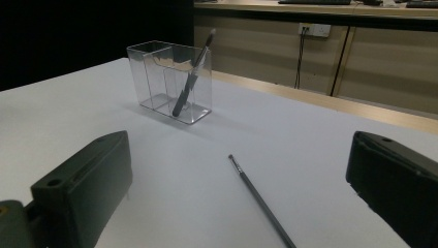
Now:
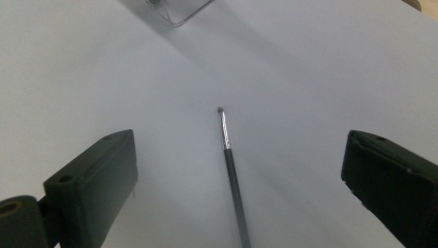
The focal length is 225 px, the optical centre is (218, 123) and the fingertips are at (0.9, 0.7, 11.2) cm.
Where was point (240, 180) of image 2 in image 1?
[256, 188]
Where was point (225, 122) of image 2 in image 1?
[236, 160]
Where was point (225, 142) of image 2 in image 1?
[239, 169]
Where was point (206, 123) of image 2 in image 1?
[222, 163]
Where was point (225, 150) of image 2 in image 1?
[240, 173]
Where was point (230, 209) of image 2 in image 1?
[254, 206]
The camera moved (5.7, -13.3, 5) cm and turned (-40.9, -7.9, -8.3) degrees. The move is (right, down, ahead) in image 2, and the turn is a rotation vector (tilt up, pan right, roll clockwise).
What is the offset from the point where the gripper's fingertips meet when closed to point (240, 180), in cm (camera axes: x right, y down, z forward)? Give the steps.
Match in image 1: (256, 188)
Lens distortion: small
Without the rotation = (256, 188) rotated by (40.9, 7.9, 8.3) degrees = (295, 27)
Shift in y = 27 − 180 = -153 px
Pixels from centre = 27 − 123 = -96 px
Depth = (focal length × move down − pixels from centre × move ahead) / shift = (225 × (-13.3) − (-96) × 5) / (-153) = (-2992.5 − (-480)) / (-153) = -2512.5 / (-153) = 16.4 cm
Right of the camera = (x − centre x) × depth / focal length = (240 − 218) × 16.4 / 225 = 1.6 cm
Down from the camera = (y − centre y) × depth / focal length = (180 − 123) × 16.4 / 225 = 4.2 cm
From the fingertips = (right, down, depth) − fingertips = (1.6, 4.2, 16.4) − (0.9, 0.7, 11.2) = (0.7, 3.5, 5.2) cm
Is that point where the fingertips would close? no
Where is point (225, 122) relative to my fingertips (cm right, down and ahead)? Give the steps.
Match in image 1: (236, 160)
Lens distortion: small
Without the rotation = (236, 160) rotated by (40.9, 7.9, 8.3) degrees = (281, -10)
Shift in y = -10 − 122 = -132 px
Pixels from centre = -10 − 123 = -133 px
Depth = (focal length × move down − pixels from centre × move ahead) / shift = (225 × (-13.3) − (-133) × 5) / (-132) = (-2992.5 − (-665)) / (-132) = -2327.5 / (-132) = 17.6 cm
Right of the camera = (x − centre x) × depth / focal length = (225 − 218) × 17.6 / 225 = 0.5 cm
Down from the camera = (y − centre y) × depth / focal length = (122 − 123) × 17.6 / 225 = -0.1 cm
From the fingertips = (right, down, depth) − fingertips = (0.5, -0.1, 17.6) − (0.9, 0.7, 11.2) = (-0.4, -0.8, 6.4) cm
Is that point where the fingertips would close? no
